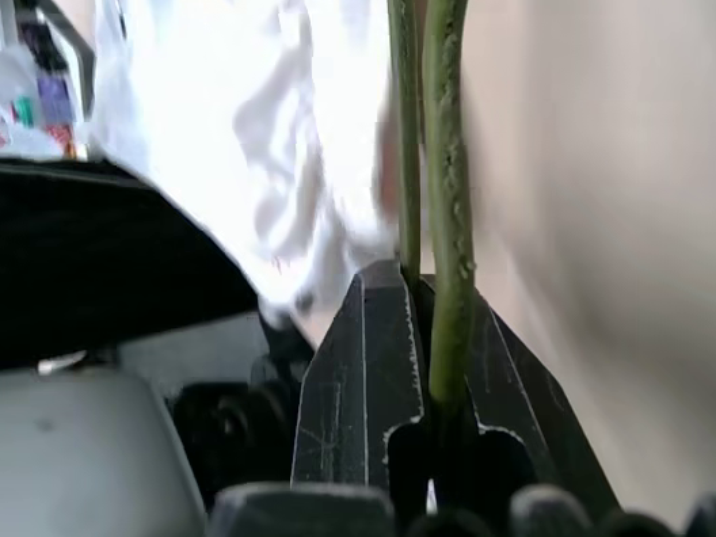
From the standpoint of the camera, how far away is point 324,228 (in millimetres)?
161

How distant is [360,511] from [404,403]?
0.013 meters

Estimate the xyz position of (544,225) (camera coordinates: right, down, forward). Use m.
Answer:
(0.046, -0.011, 0.131)

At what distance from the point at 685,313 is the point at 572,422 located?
0.224ft

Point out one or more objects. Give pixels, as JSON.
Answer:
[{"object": "wire hanger", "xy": [449, 132]}]

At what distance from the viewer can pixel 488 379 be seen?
64mm

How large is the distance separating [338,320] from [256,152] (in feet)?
0.380

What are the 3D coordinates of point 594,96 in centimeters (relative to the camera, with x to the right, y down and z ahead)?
(5.0, -3.6, 11.1)

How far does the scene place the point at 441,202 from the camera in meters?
0.060

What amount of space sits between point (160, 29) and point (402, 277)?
0.205 m

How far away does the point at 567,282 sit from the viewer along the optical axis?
13.0cm

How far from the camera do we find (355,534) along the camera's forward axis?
0.160ft

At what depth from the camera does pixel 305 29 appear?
5.69 inches

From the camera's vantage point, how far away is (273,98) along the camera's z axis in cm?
16.4

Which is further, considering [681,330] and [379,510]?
[681,330]

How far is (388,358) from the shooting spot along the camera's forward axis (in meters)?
0.065

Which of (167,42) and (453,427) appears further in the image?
(167,42)

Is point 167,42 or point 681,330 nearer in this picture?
point 681,330
